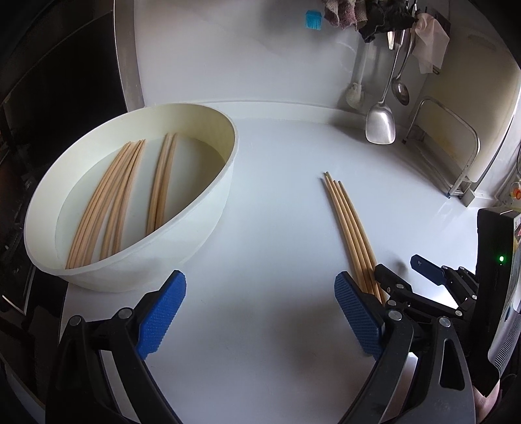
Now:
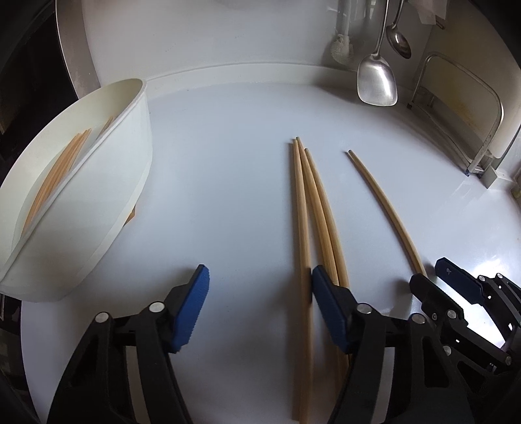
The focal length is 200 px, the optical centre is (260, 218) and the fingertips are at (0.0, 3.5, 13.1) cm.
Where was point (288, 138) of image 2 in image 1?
[320, 172]
